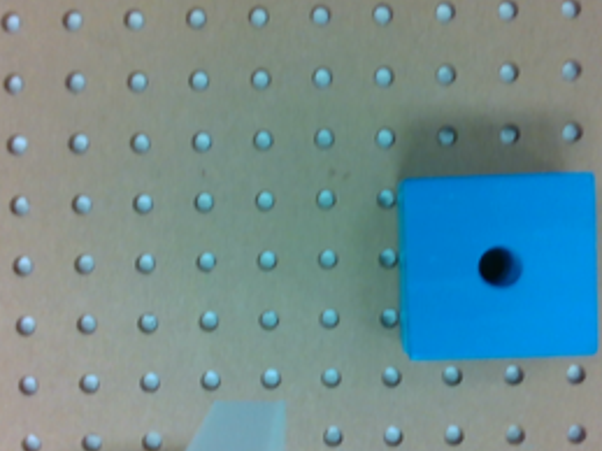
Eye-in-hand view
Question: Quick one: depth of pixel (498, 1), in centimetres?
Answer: Estimated at 29.1 cm.

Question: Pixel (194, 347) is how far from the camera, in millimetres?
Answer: Pixel (194, 347) sits about 298 mm away.

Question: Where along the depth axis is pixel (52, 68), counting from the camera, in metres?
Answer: Depth: 0.297 m.

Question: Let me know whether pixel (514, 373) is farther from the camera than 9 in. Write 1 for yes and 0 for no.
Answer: 1

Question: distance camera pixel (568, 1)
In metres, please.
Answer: Approximately 0.290 m.

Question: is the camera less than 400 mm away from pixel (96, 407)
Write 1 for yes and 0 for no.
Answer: 1

